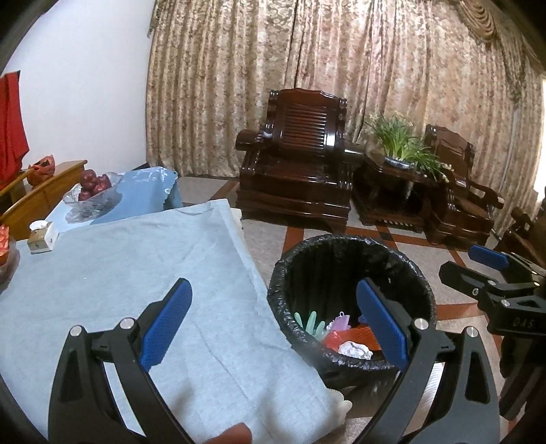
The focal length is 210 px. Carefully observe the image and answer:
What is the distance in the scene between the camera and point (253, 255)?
3.996 feet

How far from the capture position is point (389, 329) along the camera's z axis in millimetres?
71

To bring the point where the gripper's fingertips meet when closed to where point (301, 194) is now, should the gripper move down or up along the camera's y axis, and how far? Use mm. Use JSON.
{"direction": "up", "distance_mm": 232}

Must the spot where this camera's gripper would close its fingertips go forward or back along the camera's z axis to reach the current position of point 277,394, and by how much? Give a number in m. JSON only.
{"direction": "forward", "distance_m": 0.078}

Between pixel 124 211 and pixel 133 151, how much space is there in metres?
1.958

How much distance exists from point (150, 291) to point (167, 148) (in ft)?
7.696

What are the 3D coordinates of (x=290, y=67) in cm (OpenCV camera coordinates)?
(14.6, -146.6, 156.4)

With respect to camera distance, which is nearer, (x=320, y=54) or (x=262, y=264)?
(x=262, y=264)

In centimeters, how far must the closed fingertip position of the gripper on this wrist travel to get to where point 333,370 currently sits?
21.0

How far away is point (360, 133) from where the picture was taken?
1734 mm

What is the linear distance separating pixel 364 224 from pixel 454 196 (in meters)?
0.856

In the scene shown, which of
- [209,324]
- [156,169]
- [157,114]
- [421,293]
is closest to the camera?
[209,324]

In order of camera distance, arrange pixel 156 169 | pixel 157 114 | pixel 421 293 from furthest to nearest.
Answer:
pixel 157 114, pixel 156 169, pixel 421 293

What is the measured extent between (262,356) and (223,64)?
2.375 metres

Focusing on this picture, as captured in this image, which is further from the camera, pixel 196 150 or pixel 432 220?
pixel 196 150

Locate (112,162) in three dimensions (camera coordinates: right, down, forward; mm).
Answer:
(-1707, -650, 1638)

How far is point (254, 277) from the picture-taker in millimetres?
373

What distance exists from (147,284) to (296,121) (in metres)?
1.764

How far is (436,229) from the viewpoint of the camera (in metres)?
1.357

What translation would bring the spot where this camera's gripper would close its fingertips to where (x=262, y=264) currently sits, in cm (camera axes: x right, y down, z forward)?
(-6.7, 19.2, 102.3)

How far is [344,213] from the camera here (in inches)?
54.03

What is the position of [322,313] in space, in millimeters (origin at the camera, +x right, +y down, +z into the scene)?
(131, 247, 532)

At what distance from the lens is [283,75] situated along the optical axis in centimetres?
162.5

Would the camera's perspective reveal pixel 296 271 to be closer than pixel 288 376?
No

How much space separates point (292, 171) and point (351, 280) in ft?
3.591

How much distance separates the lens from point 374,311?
87 millimetres

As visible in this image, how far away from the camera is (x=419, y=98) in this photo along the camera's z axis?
1.449 meters
